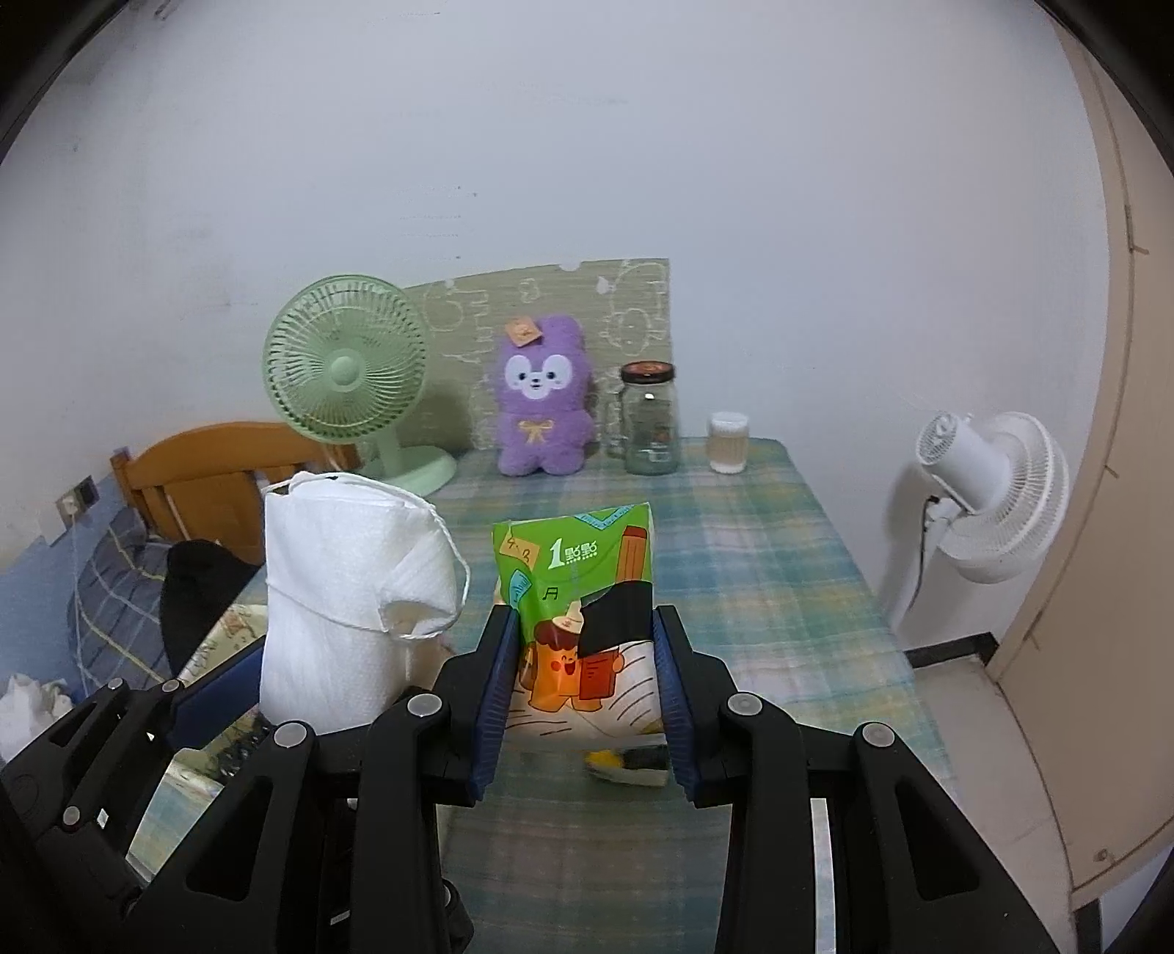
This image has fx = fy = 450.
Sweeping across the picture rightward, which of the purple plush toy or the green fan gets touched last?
the purple plush toy
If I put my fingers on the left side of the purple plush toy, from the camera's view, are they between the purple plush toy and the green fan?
yes
